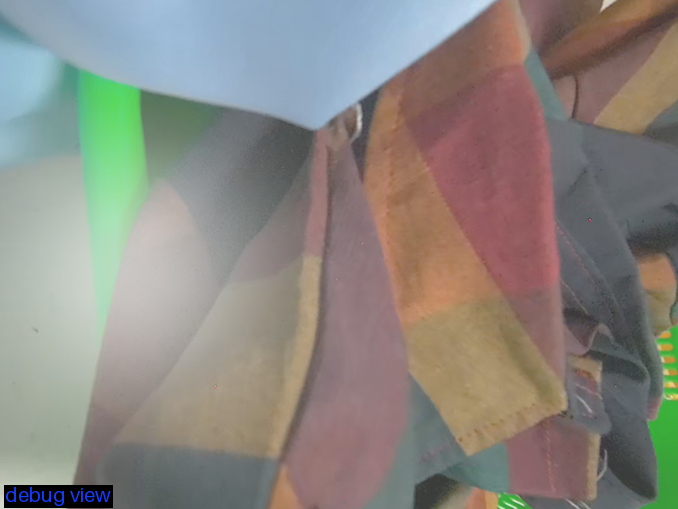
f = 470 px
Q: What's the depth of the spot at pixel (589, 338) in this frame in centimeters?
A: 20.1 centimetres.
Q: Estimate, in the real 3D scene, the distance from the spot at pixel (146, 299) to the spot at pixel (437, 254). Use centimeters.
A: 7.1 centimetres.
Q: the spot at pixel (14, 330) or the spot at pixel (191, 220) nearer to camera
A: The spot at pixel (191, 220).
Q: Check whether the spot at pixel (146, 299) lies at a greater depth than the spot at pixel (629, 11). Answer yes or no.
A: No.
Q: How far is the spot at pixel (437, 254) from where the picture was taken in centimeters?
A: 12.6 centimetres.
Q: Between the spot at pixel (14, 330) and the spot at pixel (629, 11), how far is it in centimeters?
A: 27.1 centimetres.
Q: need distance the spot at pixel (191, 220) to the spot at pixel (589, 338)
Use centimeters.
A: 16.0 centimetres.
